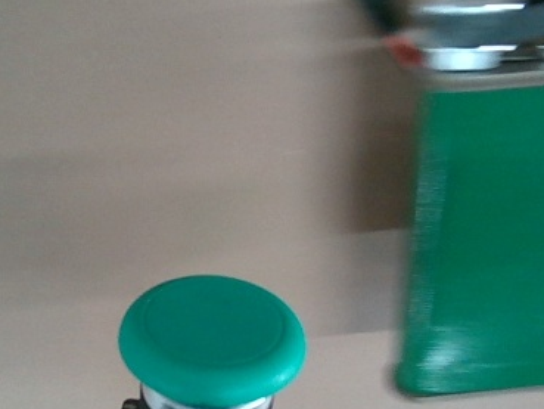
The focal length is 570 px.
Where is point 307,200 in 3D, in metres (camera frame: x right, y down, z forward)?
(0.017, -0.002, 0.290)

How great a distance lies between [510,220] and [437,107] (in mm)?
59

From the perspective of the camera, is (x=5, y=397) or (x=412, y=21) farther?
(x=5, y=397)

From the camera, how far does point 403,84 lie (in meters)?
0.265

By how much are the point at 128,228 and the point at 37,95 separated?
0.254 feet

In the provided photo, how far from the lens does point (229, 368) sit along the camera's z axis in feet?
0.348

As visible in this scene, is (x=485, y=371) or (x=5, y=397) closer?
(x=485, y=371)

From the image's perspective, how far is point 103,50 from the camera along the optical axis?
24.1cm

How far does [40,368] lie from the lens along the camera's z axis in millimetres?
326

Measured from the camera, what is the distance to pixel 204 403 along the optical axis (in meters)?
0.106

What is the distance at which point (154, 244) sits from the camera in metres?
0.292

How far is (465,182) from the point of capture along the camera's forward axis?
0.711 ft

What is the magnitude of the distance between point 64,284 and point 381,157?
0.177m

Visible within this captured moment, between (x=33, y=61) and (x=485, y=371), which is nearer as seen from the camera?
(x=33, y=61)

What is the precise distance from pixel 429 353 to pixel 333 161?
100 mm

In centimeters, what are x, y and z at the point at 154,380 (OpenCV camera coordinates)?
(-2.3, 3.4, 10.6)

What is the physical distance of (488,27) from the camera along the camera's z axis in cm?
19.0
